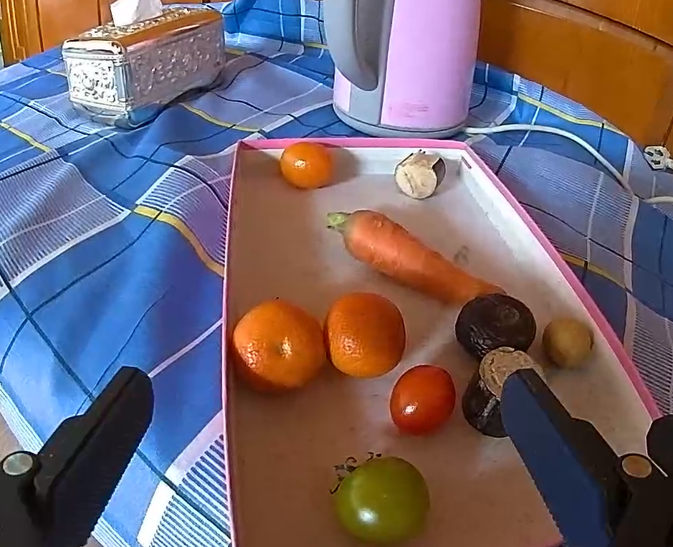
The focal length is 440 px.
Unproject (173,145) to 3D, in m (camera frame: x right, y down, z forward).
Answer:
(-0.140, -0.108, 0.347)

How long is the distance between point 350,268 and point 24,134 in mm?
406

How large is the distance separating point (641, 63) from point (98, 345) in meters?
0.619

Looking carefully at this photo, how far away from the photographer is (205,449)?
0.169 meters

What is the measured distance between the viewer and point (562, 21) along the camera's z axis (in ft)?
1.409

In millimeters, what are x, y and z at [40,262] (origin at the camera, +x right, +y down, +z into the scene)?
(-192, -4, 240)

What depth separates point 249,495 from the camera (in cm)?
15.4

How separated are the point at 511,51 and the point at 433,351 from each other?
45.9 centimetres

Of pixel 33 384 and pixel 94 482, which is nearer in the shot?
pixel 94 482

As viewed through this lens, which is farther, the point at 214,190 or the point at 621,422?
the point at 214,190

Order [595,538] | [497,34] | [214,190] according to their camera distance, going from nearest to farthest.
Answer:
[595,538], [214,190], [497,34]

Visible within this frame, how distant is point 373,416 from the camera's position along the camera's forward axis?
18.8cm

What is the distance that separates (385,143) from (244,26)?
0.477 meters

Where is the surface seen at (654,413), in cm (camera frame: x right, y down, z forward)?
(14.8, 6.8, 15.9)

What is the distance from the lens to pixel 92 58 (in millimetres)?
358

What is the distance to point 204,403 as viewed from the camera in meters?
0.184

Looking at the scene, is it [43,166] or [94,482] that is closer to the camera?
[94,482]

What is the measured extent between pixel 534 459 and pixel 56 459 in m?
0.100

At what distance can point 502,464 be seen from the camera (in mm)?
173

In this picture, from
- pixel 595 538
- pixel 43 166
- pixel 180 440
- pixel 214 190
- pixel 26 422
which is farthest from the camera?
pixel 43 166

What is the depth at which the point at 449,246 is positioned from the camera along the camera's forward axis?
0.284 meters

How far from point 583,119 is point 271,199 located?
425 millimetres

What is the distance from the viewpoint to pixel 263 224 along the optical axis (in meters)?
0.279
